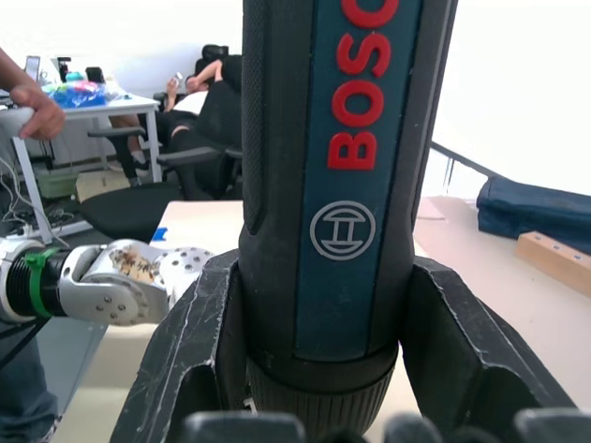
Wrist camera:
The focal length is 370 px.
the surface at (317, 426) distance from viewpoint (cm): 8.2
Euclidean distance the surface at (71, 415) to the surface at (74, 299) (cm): 8.8
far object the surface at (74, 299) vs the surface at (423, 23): surface at (74, 299)
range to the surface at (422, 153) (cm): 6.4
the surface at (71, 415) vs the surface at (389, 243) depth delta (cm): 21.1
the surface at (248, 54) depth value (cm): 6.1
